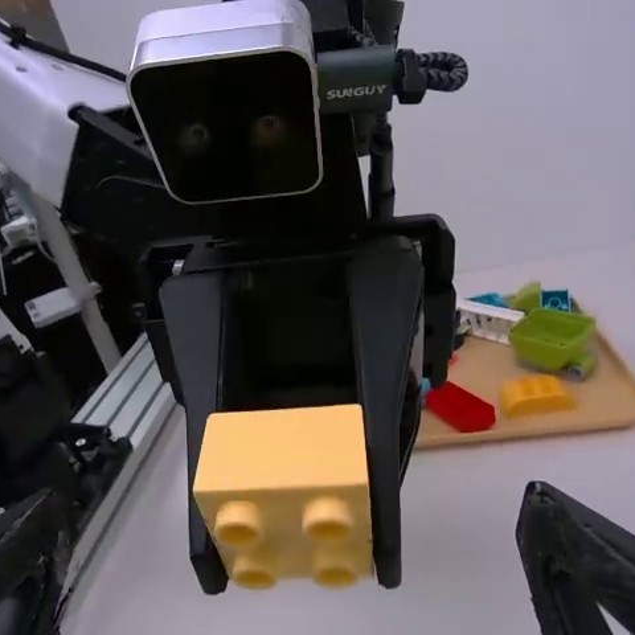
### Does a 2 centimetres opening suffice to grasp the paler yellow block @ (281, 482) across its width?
no

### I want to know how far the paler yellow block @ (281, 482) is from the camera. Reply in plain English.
About 9.3 centimetres from the camera.

